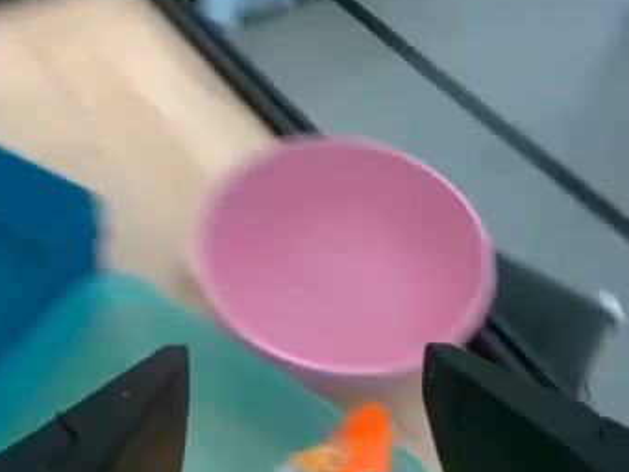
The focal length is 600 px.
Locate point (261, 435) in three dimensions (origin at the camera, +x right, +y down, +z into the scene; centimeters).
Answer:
(-2.8, 10.3, 30.3)

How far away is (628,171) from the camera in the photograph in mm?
1778

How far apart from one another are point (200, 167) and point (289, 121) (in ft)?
0.24

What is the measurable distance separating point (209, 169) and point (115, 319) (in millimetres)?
156

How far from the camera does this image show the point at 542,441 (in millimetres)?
73

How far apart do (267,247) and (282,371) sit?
9.4 cm

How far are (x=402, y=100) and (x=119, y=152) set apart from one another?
1532 millimetres

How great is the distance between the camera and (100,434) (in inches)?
2.62

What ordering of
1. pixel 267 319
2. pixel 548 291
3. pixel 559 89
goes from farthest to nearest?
pixel 559 89 > pixel 548 291 > pixel 267 319

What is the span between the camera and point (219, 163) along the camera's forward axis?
0.43 meters

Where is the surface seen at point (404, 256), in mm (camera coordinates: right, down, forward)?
(50, 12, 353)

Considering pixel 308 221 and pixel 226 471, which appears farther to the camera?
pixel 308 221

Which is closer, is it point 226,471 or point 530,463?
point 530,463

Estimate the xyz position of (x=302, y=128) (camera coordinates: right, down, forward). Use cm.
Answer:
(-1.0, -7.7, 43.9)

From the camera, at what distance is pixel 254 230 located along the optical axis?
0.34m

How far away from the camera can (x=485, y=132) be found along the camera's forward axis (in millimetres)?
1815

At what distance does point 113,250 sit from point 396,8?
2032mm

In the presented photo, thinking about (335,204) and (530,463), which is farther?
(335,204)

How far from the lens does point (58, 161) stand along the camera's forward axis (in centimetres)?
41.3

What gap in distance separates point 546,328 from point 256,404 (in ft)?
0.59

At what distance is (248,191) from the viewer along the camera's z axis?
0.34 metres

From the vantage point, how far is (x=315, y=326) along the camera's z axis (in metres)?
0.34

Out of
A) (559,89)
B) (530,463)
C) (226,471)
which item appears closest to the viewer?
(530,463)
